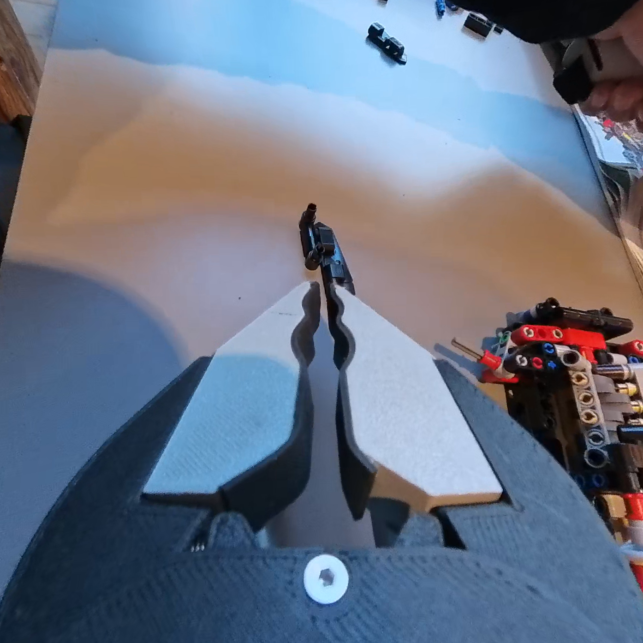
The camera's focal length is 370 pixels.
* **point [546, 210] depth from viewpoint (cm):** 25.2
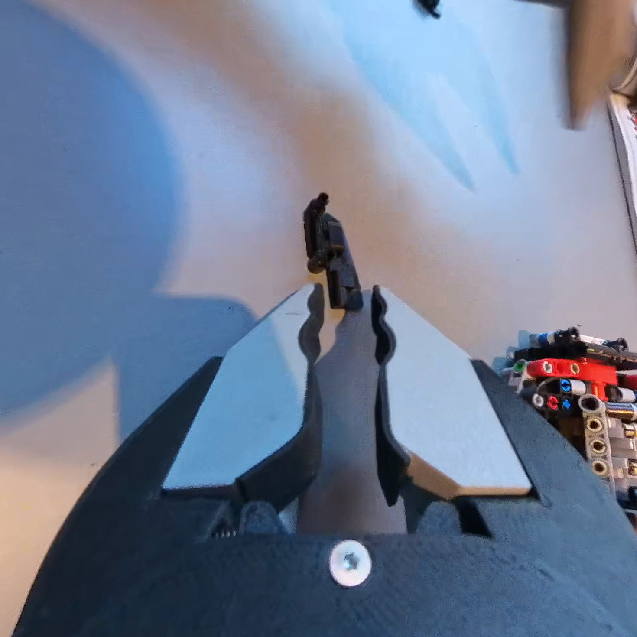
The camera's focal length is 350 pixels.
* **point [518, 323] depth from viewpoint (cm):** 17.9
